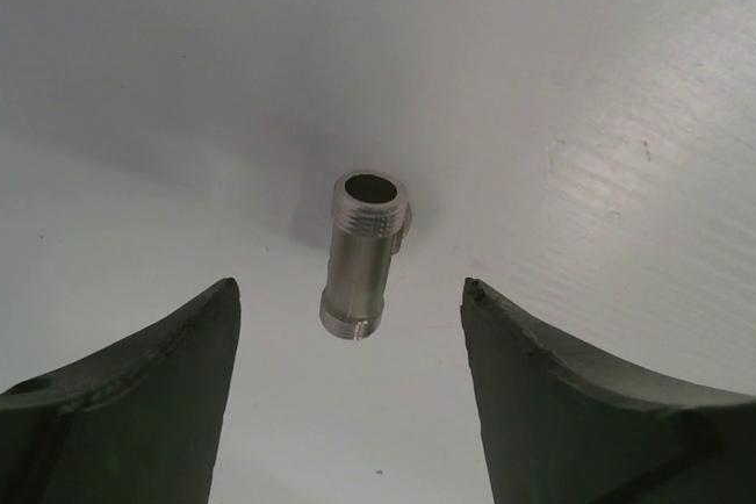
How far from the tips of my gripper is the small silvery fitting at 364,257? Approximately 1.5 centimeters.
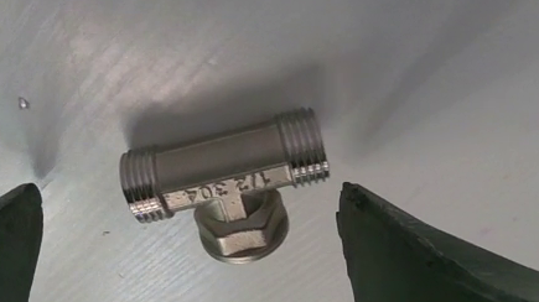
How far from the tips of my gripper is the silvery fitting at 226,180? Approximately 1.6 centimeters.
